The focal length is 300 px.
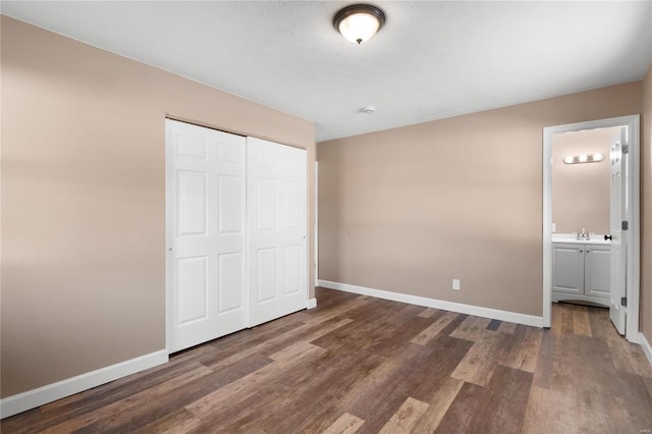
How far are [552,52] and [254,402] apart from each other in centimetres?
344

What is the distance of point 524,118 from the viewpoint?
3.52 meters

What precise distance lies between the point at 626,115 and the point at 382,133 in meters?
2.69

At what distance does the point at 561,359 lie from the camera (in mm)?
2686

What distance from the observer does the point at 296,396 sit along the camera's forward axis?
7.06 ft

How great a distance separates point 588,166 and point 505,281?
253 cm

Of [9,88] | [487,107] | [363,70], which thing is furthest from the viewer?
[487,107]

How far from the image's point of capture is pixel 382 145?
4.67 metres

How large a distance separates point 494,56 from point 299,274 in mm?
3137

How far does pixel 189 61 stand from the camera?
2.57 meters

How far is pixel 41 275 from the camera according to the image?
2096 mm

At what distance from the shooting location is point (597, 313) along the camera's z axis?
12.9 ft

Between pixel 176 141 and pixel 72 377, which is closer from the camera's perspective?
pixel 72 377

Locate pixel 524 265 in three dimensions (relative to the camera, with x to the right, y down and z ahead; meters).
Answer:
(2.30, 0.56, 3.54)

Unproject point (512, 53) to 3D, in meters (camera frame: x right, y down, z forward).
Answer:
(1.48, -1.29, 2.41)

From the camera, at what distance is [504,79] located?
2.90 meters

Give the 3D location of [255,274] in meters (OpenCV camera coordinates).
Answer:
(-0.82, 0.66, 3.51)

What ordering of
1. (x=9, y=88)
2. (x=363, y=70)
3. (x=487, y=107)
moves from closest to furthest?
(x=9, y=88)
(x=363, y=70)
(x=487, y=107)

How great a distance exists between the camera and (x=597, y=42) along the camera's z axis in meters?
2.25

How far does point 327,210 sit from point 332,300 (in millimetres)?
1576

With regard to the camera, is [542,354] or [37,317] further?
[542,354]

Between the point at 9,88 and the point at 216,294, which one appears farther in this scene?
the point at 216,294

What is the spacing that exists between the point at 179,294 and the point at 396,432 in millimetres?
2136
